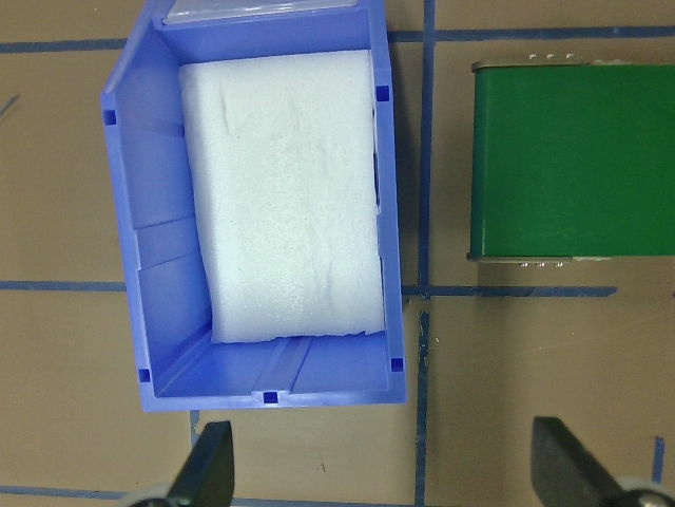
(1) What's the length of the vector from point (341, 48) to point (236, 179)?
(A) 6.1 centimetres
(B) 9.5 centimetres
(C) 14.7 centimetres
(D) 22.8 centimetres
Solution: C
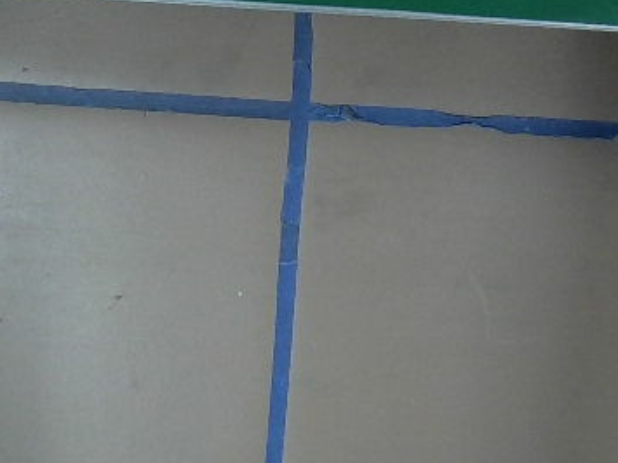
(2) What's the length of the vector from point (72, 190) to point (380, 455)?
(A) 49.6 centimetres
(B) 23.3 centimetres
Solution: B
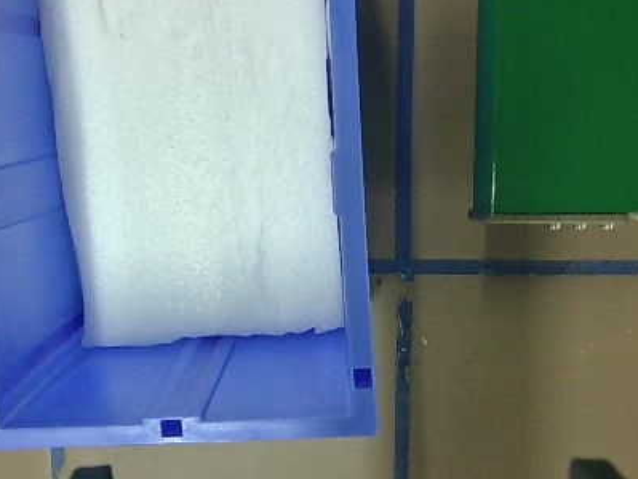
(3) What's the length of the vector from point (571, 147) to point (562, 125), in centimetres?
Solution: 1.3 centimetres
